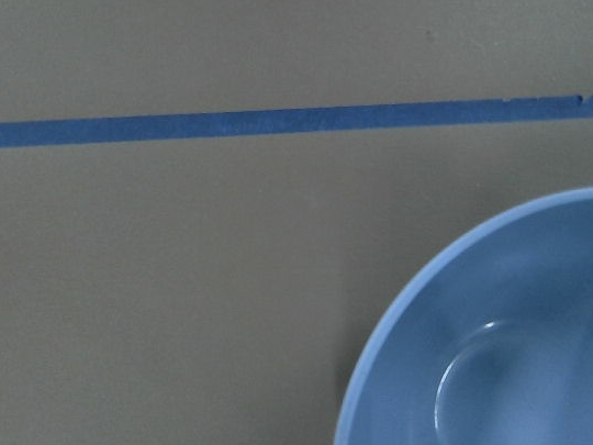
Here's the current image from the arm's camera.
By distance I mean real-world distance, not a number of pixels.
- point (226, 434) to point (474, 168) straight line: 14.2 centimetres.
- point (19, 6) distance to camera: 20.7 centimetres.
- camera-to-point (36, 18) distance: 20.7 centimetres.
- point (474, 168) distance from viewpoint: 20.2 centimetres.
